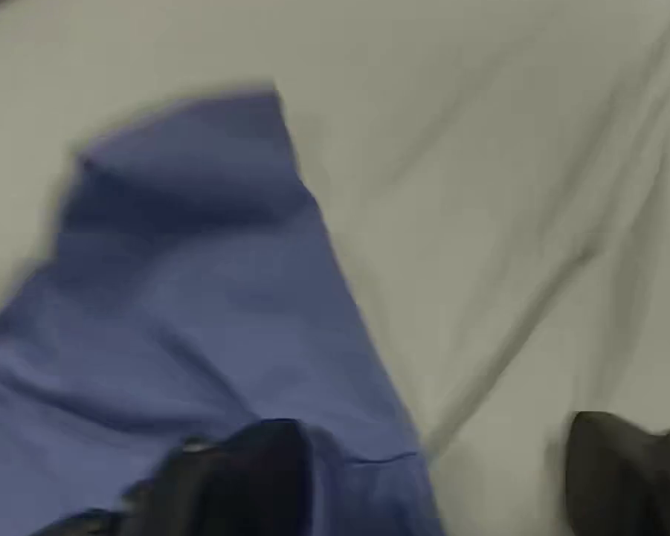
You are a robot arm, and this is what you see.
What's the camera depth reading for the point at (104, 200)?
7.2 in
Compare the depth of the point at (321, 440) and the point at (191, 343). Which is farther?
the point at (191, 343)
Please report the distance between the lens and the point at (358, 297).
6.3 in
